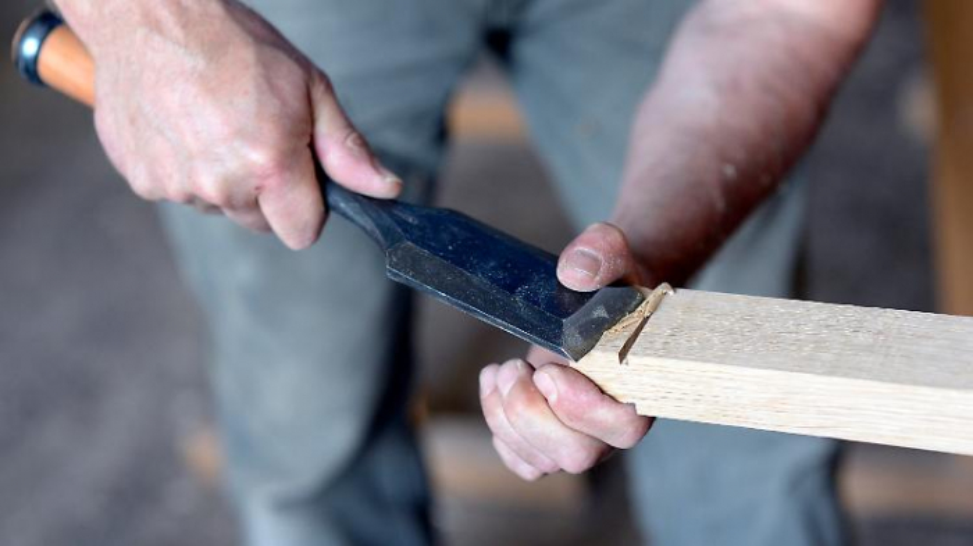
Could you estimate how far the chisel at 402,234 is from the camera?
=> 86.9 cm, roughly.
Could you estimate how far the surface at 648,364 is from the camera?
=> 80.2 cm, roughly.
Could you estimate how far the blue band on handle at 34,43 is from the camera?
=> 96.4 cm, roughly.
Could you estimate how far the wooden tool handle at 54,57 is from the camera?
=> 96.1 cm, roughly.
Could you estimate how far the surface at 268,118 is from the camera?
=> 89.9 cm, roughly.
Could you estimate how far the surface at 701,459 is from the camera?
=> 118.0 cm, roughly.
